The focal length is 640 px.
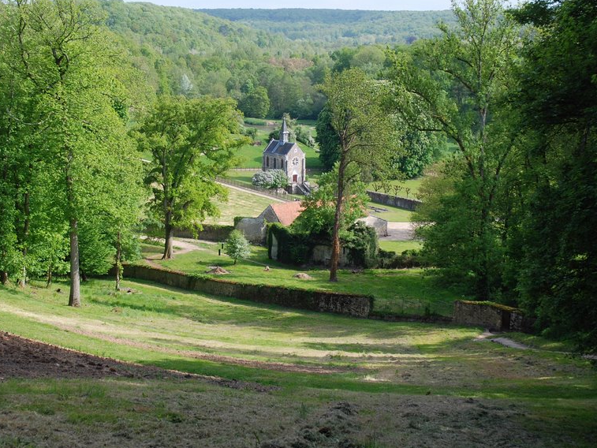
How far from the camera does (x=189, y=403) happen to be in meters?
11.3

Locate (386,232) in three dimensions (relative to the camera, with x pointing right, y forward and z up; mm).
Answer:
(9612, 70641, -916)

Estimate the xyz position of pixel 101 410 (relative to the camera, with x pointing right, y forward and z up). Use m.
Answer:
(-3.17, 10.14, -3.00)

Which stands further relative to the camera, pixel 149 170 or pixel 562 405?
pixel 149 170

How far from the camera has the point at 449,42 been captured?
37751mm

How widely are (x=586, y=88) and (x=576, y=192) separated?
2.65m

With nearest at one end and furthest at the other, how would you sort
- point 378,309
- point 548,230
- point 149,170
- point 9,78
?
point 548,230, point 9,78, point 378,309, point 149,170

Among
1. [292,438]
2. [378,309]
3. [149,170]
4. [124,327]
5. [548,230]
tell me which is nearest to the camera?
[292,438]

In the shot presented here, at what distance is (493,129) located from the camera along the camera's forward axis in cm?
3545

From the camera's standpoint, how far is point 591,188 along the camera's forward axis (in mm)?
12026

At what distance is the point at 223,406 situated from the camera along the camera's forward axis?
1144cm

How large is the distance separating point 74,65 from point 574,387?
77.0 feet

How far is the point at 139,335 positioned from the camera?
22549 millimetres

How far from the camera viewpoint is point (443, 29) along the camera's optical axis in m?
37.3

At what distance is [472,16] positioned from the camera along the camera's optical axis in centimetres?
3717

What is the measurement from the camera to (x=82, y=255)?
3776 cm

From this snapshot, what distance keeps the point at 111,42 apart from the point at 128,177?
30.5ft

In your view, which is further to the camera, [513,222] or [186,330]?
[513,222]

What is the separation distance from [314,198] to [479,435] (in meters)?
39.8

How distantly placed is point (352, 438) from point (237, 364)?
897 centimetres

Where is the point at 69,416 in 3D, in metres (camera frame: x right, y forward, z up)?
(-3.47, 9.54, -2.92)

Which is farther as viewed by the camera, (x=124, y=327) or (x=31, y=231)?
(x=31, y=231)

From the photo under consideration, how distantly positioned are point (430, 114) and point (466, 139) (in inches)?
120
